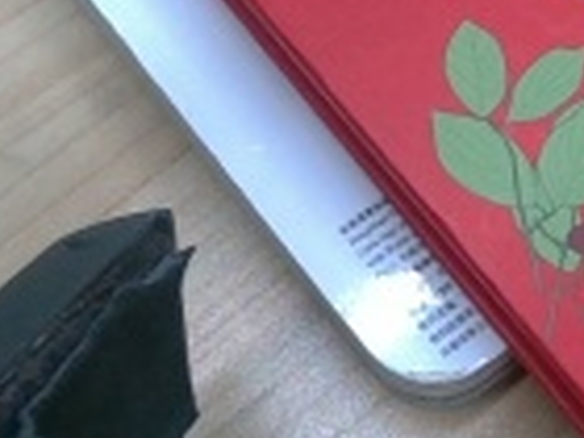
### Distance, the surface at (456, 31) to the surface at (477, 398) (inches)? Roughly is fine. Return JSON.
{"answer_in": 2}

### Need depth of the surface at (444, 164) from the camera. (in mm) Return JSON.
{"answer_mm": 99}

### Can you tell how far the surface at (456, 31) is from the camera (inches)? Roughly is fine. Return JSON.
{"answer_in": 4}

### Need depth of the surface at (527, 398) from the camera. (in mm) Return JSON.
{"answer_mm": 115}

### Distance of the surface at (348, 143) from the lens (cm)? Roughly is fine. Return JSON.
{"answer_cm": 12}

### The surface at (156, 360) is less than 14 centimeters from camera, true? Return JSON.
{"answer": true}

